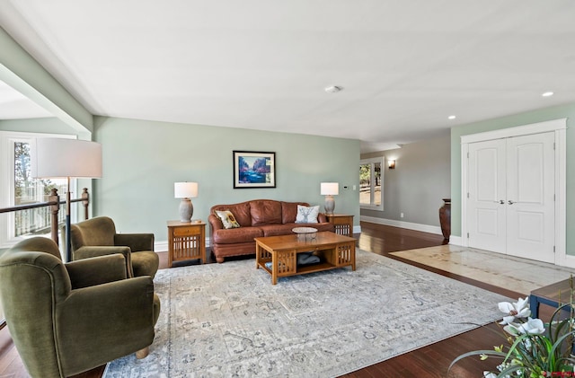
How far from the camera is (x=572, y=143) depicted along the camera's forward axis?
12.2 feet

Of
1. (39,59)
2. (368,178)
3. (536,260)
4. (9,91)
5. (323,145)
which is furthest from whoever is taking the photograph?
(368,178)

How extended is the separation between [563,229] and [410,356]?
3.80 m

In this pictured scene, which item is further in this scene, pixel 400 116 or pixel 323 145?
pixel 323 145

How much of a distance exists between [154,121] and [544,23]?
16.6 ft

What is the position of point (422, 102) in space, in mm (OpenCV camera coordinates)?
(1877, -1197, 3641)

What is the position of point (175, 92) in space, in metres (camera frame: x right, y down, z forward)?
(-1.39, -1.20, 3.26)

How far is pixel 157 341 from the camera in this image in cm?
197

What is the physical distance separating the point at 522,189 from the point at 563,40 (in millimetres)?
2932

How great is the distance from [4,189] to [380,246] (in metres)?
6.36

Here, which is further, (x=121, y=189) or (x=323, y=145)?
(x=323, y=145)

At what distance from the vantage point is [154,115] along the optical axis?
4320 mm

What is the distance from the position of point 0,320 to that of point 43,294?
133 cm

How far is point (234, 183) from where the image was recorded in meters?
5.27

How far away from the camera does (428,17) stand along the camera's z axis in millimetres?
1812

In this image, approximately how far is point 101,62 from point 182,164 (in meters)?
2.56

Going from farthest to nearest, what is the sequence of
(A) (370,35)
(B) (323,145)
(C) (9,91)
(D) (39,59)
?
(B) (323,145), (C) (9,91), (D) (39,59), (A) (370,35)

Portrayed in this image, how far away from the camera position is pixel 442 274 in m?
3.40

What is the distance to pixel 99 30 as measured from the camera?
1958 mm

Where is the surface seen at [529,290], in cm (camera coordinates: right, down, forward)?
(266, 112, 288)

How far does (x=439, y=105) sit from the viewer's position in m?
3.78

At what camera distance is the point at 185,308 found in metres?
2.50

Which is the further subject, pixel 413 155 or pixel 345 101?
pixel 413 155
